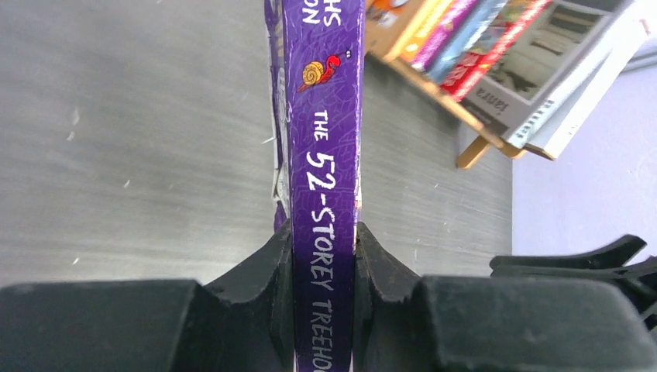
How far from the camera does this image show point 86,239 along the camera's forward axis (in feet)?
0.911

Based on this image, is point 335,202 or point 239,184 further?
point 239,184

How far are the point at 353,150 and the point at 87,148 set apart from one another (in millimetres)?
288

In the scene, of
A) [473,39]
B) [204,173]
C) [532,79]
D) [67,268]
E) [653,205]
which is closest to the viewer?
[67,268]

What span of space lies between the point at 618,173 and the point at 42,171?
3.092ft

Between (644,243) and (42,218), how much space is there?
19.57 inches

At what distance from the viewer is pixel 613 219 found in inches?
26.90

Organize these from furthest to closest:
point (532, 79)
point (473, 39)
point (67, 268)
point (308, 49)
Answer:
point (532, 79) > point (473, 39) > point (67, 268) > point (308, 49)

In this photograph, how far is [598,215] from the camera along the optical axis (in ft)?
2.307

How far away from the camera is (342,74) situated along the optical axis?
0.087 meters

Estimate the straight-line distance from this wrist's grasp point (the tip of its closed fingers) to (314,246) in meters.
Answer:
0.045

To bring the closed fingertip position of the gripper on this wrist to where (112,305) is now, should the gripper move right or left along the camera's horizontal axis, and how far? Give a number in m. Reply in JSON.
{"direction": "left", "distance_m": 0.019}

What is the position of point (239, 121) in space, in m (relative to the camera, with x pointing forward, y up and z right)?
(0.376, 0.075, -0.100)

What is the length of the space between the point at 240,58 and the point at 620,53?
0.528m

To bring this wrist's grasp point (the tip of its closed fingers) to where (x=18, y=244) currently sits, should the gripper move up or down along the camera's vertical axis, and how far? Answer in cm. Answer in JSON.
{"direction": "down", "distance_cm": 2.5}

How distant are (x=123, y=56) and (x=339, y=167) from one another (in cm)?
31.1

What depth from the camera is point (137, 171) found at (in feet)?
1.008

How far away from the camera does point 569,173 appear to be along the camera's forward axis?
2.500 ft

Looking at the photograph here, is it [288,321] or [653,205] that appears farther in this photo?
[653,205]

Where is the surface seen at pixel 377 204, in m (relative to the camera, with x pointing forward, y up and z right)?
(0.508, -0.024, 0.075)

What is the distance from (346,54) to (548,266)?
0.313m

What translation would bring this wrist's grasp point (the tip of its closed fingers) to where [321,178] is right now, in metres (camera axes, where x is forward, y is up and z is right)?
(-0.052, 0.021, 0.000)

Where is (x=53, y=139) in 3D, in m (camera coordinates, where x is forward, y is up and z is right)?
(0.270, 0.040, -0.225)

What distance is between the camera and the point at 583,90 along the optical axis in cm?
48.1

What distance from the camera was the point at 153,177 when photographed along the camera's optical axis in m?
0.316

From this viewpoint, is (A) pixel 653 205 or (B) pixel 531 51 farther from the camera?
(A) pixel 653 205

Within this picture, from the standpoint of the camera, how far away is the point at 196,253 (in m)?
0.334
